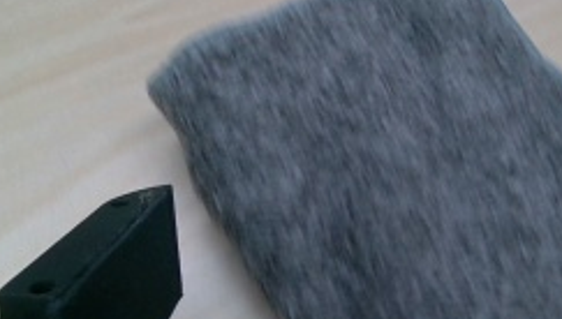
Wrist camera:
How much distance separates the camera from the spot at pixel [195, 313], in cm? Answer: Roughly 14.7 centimetres from the viewpoint.
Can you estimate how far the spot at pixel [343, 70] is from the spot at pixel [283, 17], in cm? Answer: I get 3.5 centimetres.
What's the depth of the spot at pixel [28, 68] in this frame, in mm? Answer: Depth: 203 millimetres.
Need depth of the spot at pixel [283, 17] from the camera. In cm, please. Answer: 20.3 centimetres from the camera.
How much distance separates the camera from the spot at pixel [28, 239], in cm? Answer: Looks like 16.2 centimetres.
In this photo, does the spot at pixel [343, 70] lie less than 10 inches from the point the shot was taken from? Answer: Yes
